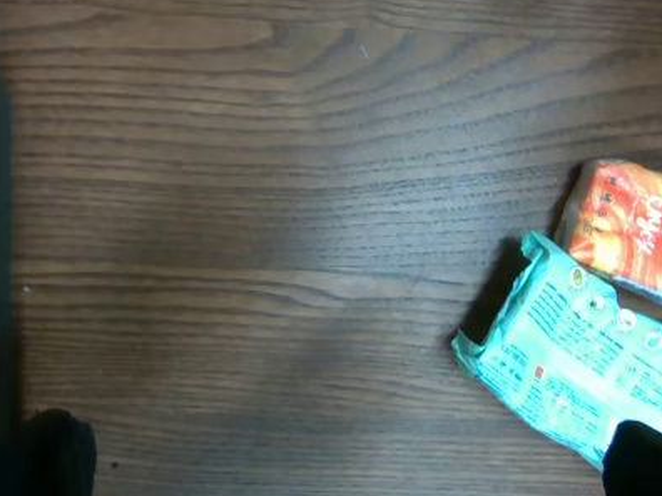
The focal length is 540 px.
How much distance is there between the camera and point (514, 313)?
0.23 meters

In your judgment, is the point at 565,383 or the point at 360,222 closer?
the point at 565,383

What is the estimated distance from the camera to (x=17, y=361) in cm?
26.5

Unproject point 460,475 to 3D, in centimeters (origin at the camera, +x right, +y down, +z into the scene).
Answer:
(6.5, 11.4, 26.9)

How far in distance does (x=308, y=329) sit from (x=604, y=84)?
195 mm

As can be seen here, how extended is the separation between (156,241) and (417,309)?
132 mm

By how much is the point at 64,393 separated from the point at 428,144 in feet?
0.71

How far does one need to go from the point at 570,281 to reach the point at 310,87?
0.15 meters

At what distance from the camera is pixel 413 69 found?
0.886ft

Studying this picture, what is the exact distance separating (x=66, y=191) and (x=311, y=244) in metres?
0.12

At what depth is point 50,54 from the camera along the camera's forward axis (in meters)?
0.27

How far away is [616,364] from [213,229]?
0.655 feet

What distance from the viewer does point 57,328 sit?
266 mm

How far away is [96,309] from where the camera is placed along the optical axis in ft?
0.87

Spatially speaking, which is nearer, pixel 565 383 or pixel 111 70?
pixel 565 383

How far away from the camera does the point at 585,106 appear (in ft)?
0.89

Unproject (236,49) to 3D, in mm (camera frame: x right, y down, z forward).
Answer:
(-46, -98, 269)

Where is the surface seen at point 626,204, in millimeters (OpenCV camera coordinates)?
(136, -20, 247)

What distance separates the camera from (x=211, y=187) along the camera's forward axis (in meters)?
0.27

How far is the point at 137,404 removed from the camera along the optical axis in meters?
0.27
